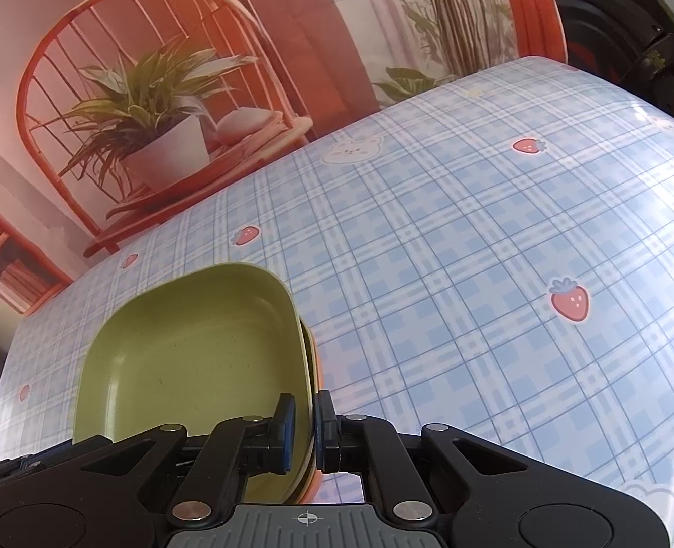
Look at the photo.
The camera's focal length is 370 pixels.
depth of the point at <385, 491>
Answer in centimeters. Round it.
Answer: 6 cm
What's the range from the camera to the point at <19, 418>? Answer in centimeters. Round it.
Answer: 31 cm
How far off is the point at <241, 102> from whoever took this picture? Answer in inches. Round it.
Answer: 20 in
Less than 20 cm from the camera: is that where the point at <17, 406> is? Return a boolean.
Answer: false
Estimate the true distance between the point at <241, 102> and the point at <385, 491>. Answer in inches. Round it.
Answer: 22 in
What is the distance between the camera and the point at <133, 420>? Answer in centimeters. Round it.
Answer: 17 cm
